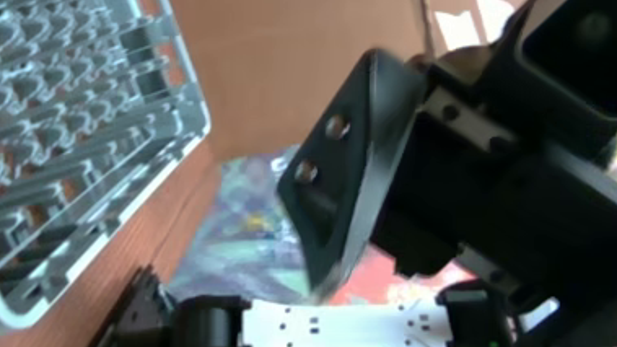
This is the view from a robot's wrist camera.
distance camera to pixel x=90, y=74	0.605 meters
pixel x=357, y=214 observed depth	0.159 meters
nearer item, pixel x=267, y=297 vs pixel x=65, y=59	Pixel x=65, y=59
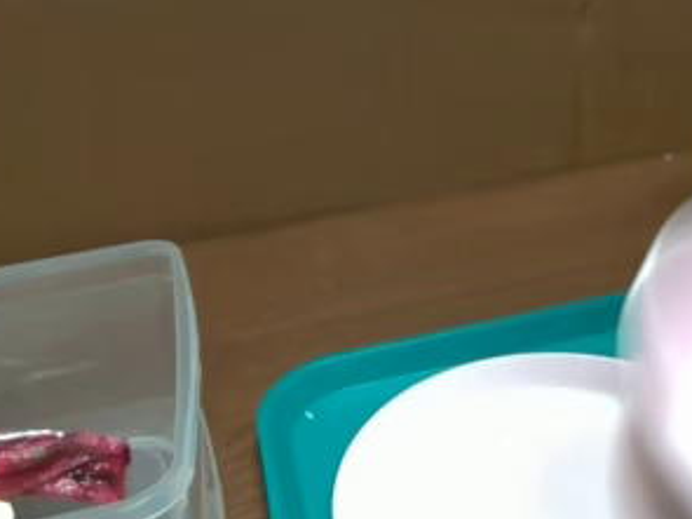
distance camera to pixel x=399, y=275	0.517 meters
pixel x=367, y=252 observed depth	0.556 meters
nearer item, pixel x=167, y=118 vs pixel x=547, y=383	Pixel x=547, y=383
